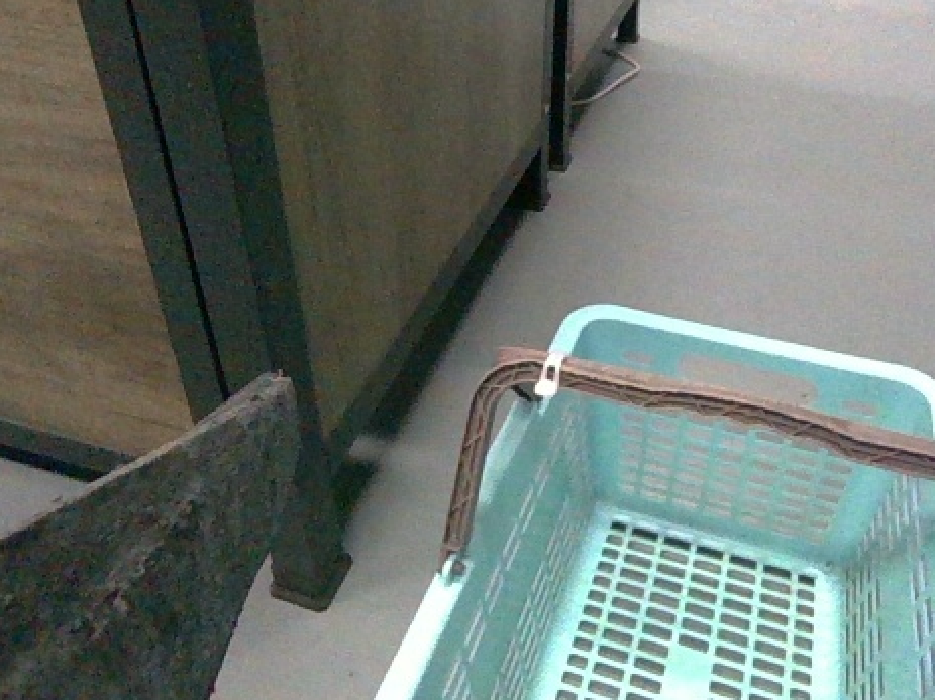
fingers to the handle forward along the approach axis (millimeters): 190
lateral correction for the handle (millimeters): right 160
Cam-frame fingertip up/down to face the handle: down
